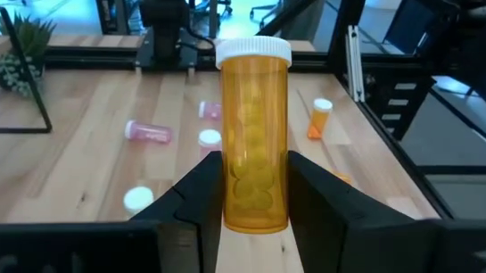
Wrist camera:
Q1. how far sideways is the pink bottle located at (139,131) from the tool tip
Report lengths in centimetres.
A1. left: 13.5 centimetres

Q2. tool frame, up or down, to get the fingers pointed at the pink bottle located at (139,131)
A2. down

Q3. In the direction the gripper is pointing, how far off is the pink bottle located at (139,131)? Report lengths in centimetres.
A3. 28.7 centimetres

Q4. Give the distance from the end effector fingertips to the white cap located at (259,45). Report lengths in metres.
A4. 0.045 metres

